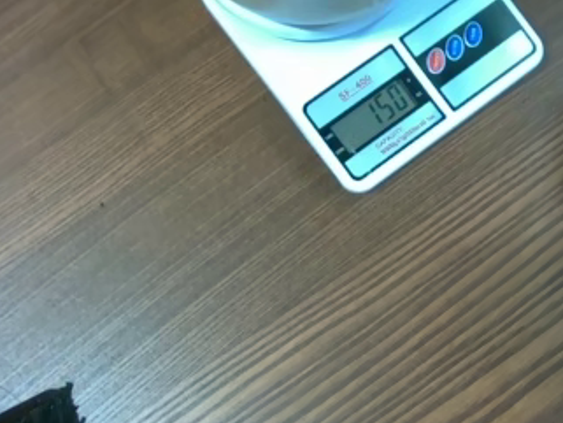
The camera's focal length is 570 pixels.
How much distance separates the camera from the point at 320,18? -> around 0.297 m
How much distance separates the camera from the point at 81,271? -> around 0.356 m
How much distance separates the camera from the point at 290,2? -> around 0.273 m
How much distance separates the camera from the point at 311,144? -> around 0.353 m
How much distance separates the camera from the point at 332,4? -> around 0.277 m
